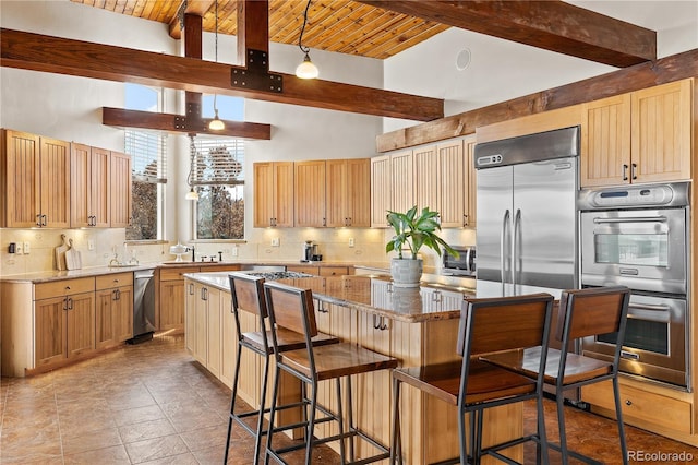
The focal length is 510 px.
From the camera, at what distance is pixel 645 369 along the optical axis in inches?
132

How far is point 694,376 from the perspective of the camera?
3141 millimetres

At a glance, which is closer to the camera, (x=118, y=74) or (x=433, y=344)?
(x=433, y=344)

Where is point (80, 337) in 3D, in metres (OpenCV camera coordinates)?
(-2.75, 1.08, 5.24)

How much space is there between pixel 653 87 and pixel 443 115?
112 inches

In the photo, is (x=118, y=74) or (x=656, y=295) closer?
(x=656, y=295)

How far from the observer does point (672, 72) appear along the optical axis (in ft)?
12.0

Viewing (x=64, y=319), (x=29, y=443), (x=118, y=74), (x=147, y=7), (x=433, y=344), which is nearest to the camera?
(x=433, y=344)

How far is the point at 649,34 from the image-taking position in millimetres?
3816

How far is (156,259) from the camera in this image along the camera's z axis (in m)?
7.15

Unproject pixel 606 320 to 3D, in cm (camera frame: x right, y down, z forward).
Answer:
(111, 38, 221)

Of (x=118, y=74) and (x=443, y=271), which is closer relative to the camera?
(x=118, y=74)

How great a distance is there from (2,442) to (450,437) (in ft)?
9.32

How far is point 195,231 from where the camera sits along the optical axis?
7.44m

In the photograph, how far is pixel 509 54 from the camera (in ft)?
17.1

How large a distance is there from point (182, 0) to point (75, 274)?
336cm

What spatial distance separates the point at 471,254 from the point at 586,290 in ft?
10.5

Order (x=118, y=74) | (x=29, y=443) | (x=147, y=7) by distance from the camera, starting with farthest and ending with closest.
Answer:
(x=147, y=7) > (x=118, y=74) > (x=29, y=443)

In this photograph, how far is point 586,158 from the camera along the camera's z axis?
12.3ft

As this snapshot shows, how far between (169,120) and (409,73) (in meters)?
3.14

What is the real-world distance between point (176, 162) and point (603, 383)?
616 centimetres

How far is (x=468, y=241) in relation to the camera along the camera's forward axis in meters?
5.60

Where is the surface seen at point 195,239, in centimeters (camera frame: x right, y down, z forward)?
(-222, 10, 741)
